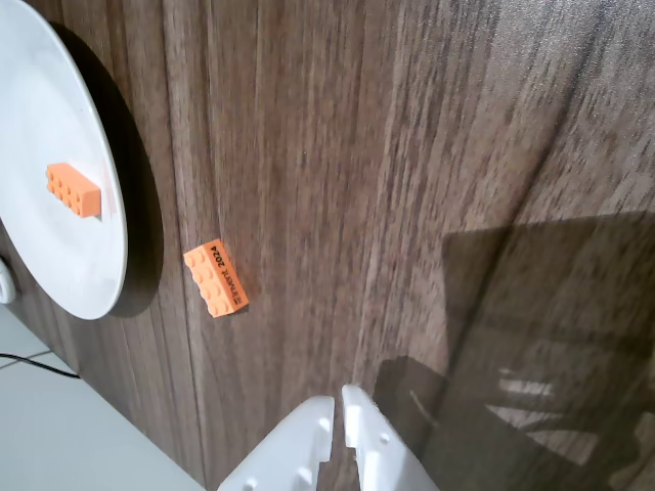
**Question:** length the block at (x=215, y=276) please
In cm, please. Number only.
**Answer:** 3.4

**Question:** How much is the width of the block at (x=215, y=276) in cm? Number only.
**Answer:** 1.9

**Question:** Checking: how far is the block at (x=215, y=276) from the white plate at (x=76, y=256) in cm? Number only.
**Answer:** 15.2

